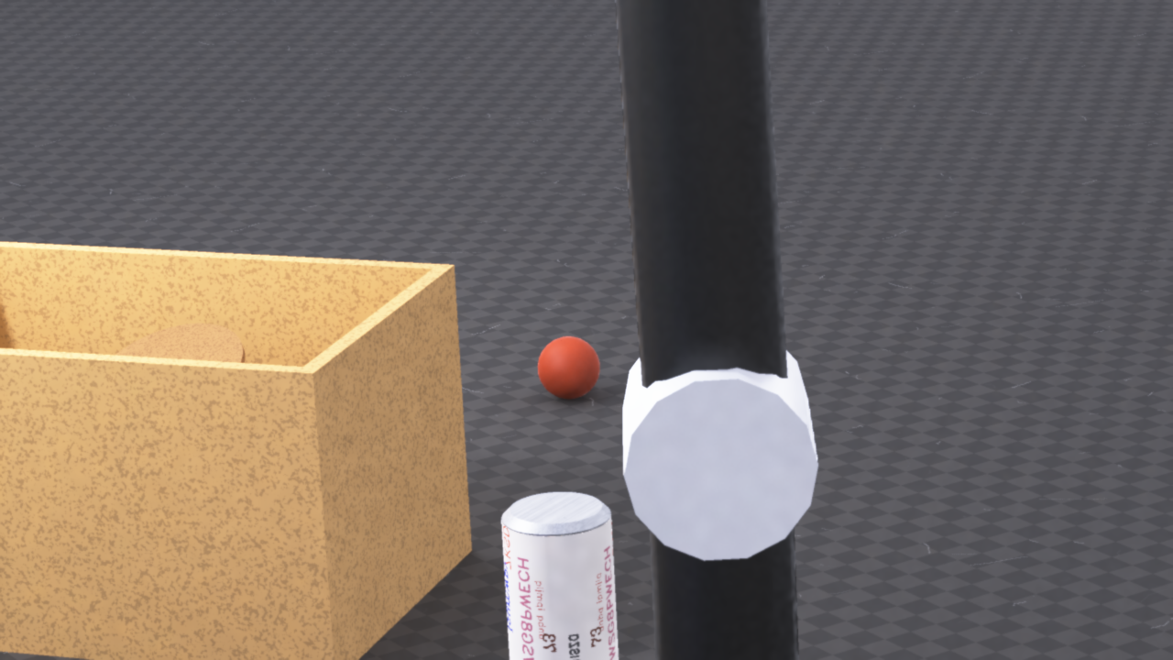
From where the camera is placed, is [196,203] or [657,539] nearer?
[657,539]

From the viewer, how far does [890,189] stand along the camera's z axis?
2.890 metres

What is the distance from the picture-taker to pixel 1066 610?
204.8 cm

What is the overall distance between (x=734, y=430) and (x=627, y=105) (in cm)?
15.1

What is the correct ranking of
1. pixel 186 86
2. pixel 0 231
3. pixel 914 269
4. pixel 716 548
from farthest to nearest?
pixel 186 86 → pixel 0 231 → pixel 914 269 → pixel 716 548

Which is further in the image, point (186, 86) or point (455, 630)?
point (186, 86)

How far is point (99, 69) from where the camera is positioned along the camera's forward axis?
3413 millimetres

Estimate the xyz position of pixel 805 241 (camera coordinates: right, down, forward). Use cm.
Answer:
(15.9, -6.4, 276.4)

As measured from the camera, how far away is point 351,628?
202.0 centimetres

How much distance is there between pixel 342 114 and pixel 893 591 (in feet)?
4.011

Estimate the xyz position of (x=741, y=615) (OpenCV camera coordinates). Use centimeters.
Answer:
(7.1, 13.0, 173.3)

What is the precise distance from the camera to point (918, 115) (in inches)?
122.27

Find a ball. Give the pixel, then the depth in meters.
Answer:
[568, 368], 2.417 meters

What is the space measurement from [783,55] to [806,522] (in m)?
1.188

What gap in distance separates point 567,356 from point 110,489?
0.474 meters

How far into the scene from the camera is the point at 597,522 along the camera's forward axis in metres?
1.833

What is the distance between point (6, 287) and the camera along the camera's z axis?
2.223 m

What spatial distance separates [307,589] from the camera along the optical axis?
1.992 metres
